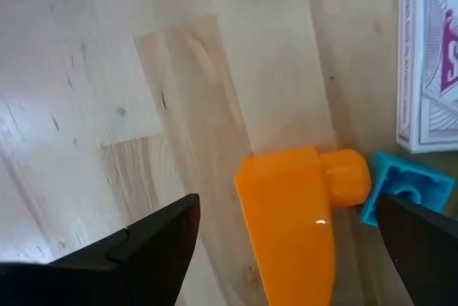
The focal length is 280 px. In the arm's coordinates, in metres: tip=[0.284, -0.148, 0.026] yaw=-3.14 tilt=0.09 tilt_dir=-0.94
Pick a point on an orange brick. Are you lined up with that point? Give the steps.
Orange brick: at (288, 221)
Going straight down, the gripper lands at: (290, 195)
Offset right in the image: about -0.001 m
Offset up in the image: about -0.012 m
Image right, in the arm's axes = (cos(yaw), sin(yaw)) = (cos(-3.14), sin(-3.14)) = (-1.000, -0.002)
Image up, in the arm's axes = (-sin(yaw), cos(yaw)) = (0.002, -1.000)
Move = offset right * image right + offset up * image up = -0.001 * (-1.000, -0.002) + (-0.012) * (0.002, -1.000) = (0.001, 0.012) m
Goal = tip + move = (0.284, -0.148) + (0.001, 0.012) = (0.285, -0.136) m
Length of the move = sqrt(0.001^2 + 0.012^2) = 0.012 m
Lined up (within 0.02 m)? 0.012 < 0.02, so yes
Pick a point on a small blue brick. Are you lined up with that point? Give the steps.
Small blue brick: at (407, 191)
Going straight down, the gripper lands at: (290, 195)
Offset right in the image: about 0.054 m
Offset up in the image: about -0.002 m
Image right, in the arm's axes = (cos(yaw), sin(yaw)) = (cos(-3.14), sin(-3.14)) = (-1.000, -0.002)
Image up, in the arm's axes = (-sin(yaw), cos(yaw)) = (0.002, -1.000)
Move = offset right * image right + offset up * image up = 0.054 * (-1.000, -0.002) + (-0.002) * (0.002, -1.000) = (-0.054, 0.002) m
Goal = tip + move = (0.284, -0.148) + (-0.054, 0.002) = (0.230, -0.146) m
Length of the move = sqrt((-0.054)^2 + 0.002^2) = 0.054 m
Lined up (within 0.02 m)? 0.054 >= 0.02, so no
